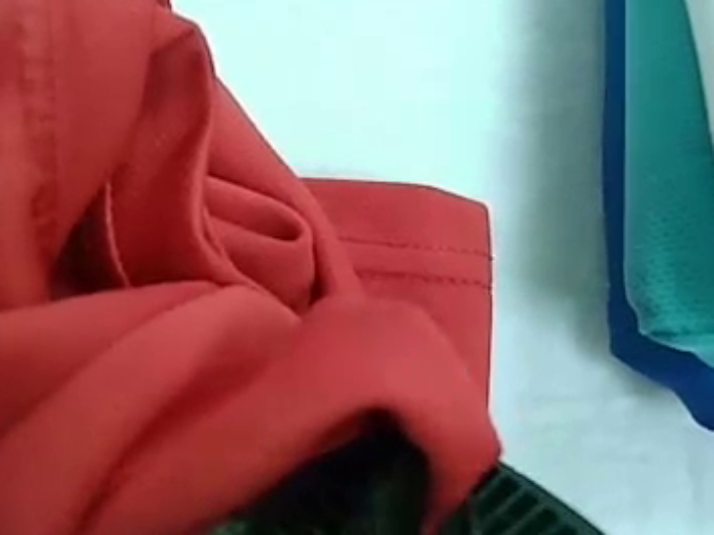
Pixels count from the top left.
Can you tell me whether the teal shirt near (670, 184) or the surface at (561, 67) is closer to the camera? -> teal shirt near (670, 184)
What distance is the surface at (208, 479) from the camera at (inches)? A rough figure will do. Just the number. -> 5
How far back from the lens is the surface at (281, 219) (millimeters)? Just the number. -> 157
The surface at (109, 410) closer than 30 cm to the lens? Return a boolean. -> True
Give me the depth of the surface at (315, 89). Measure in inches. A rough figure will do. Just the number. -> 7
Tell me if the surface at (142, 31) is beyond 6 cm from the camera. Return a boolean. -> True
